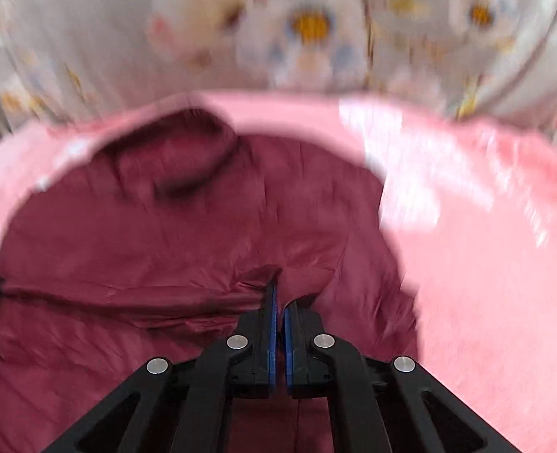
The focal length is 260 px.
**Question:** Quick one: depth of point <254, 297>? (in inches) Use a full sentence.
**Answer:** Point <254, 297> lies at roughly 6 inches from the camera.

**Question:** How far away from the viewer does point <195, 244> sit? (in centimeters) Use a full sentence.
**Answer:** Point <195, 244> appears at a camera distance of 20 centimeters.

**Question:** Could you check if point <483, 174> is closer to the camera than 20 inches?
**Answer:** Yes.

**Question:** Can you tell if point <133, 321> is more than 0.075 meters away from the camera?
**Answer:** Yes.

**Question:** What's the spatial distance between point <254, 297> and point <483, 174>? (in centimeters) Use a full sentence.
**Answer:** The segment joining point <254, 297> and point <483, 174> has a length of 40 centimeters.

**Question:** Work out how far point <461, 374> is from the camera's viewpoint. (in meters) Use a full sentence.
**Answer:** From the viewpoint of this photo, point <461, 374> is 0.13 meters away.

